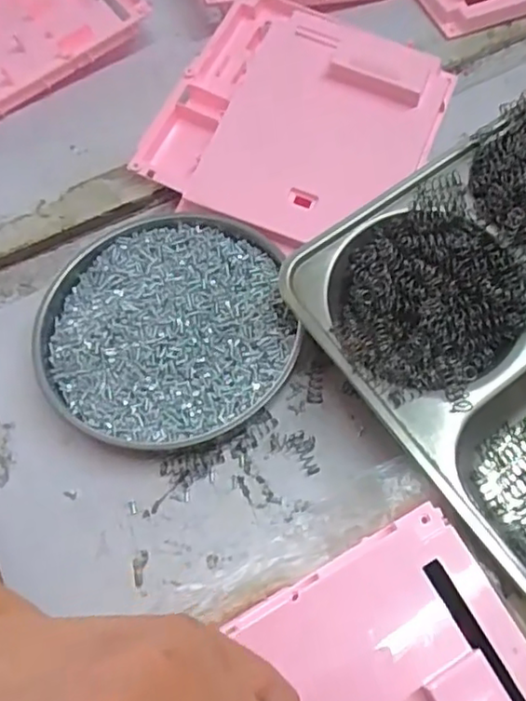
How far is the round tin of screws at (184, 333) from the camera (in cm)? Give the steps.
Edges: (32, 333), (303, 333)
Real size ≈ 14.7 cm
Apparent size = 303 - 32 = 271 px
Focal length ≈ 620 px
Depth = focal length · real size / apparent size = 620 · 14.7 / 271 = 33.6 cm
